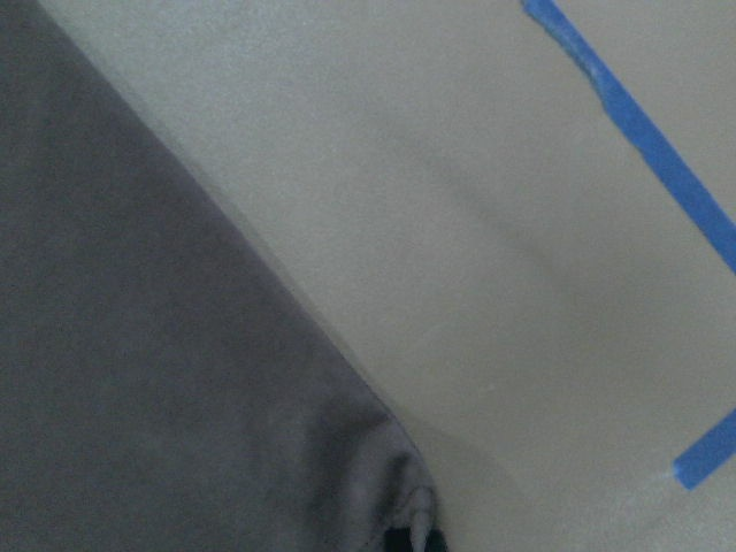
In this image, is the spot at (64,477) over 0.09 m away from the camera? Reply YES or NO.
YES
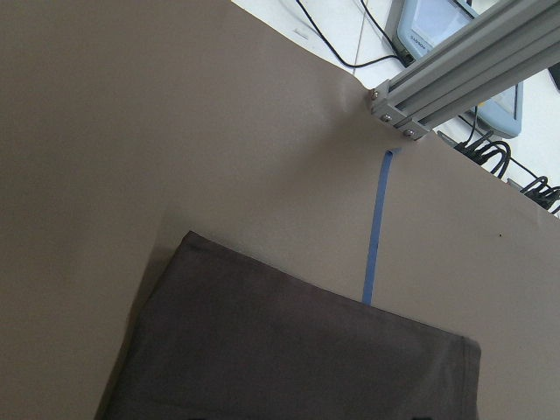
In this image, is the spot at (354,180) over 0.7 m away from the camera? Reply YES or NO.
NO
